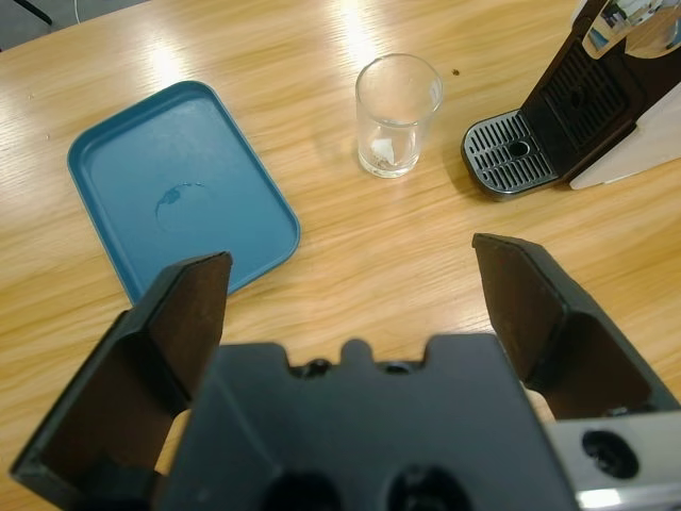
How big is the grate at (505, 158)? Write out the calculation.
Actual span ~ 8.2 cm
Opposite edges: (483, 121), (524, 190)
Apparent span = sqrt((524 - 483)**2 + (190 - 121)**2) = 80 px
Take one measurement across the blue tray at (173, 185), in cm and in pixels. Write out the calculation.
Actual span ~ 17.3 cm
Opposite edges: (102, 241), (258, 158)
Apparent span = sqrt((258 - 102)**2 + (241 - 158)**2) = 177 px
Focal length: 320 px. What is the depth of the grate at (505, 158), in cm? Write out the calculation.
Depth = focal length * actual span / apparent span = 320 * 8.2 / 80 = 32.8 cm
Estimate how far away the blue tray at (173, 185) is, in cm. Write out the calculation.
Depth = focal length * actual span / apparent span = 320 * 17.3 / 177 = 31.3 cm
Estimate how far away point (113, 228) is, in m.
0.32
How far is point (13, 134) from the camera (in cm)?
34.1
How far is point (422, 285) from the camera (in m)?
0.30
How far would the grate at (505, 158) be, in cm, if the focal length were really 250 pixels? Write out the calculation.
Depth = focal length * actual span / apparent span = 250 * 8.2 / 80 = 25.6 cm
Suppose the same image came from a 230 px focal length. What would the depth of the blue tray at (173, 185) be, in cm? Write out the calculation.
Depth = focal length * actual span / apparent span = 230 * 17.3 / 177 = 22.5 cm
